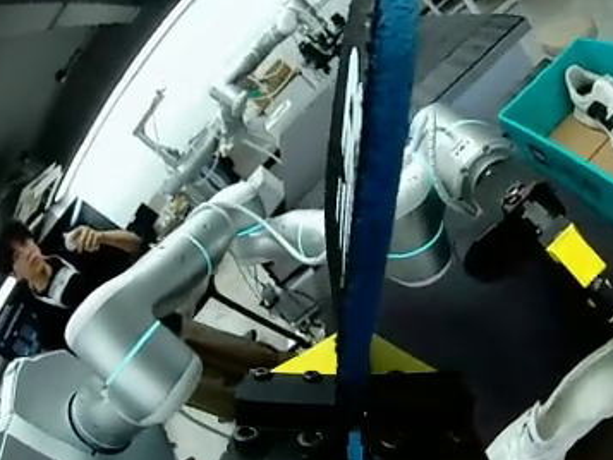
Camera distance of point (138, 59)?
3968 millimeters
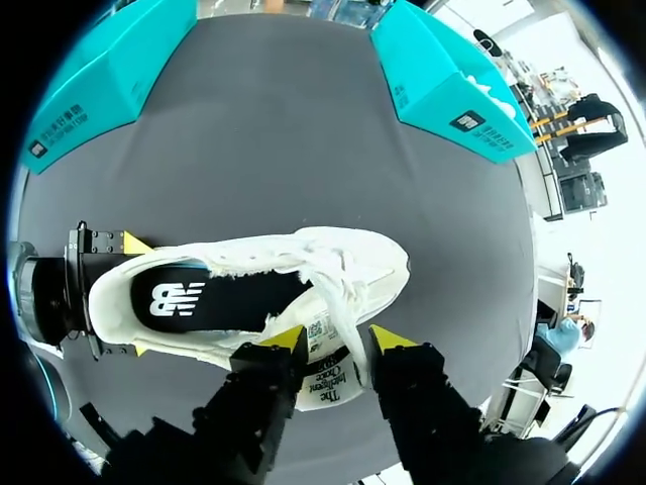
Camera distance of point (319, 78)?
245 millimeters
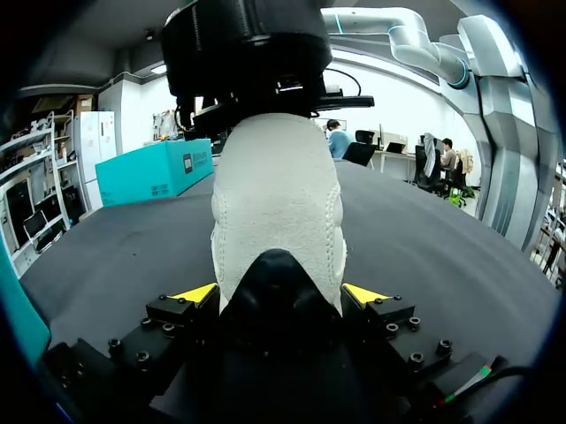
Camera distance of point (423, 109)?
2746 millimeters
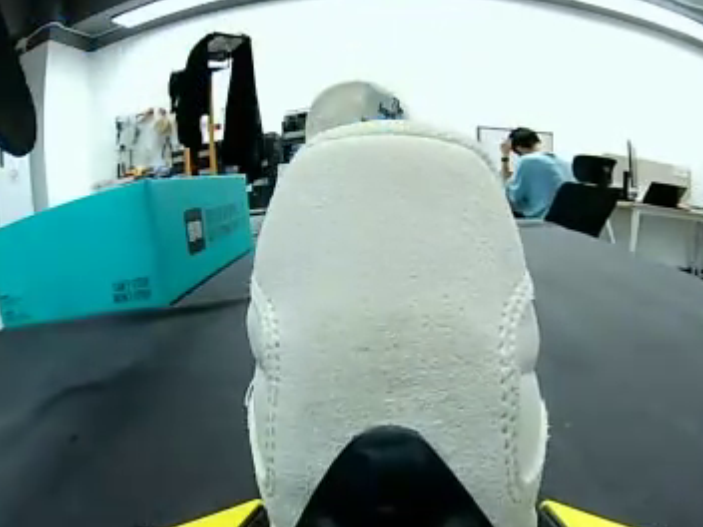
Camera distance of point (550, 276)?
442 millimeters
